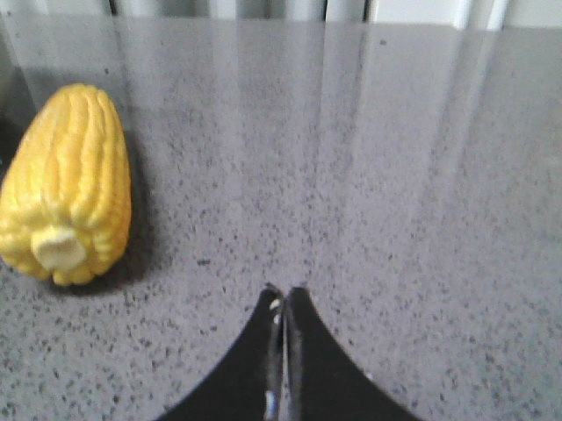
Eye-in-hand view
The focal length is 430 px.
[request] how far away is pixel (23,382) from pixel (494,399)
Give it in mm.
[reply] 164mm
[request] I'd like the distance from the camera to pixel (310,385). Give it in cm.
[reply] 7.0cm
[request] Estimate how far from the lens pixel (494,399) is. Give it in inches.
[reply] 6.0in
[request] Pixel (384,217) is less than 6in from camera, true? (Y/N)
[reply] N
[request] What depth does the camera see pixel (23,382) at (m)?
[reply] 0.150m
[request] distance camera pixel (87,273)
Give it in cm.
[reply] 17.9cm
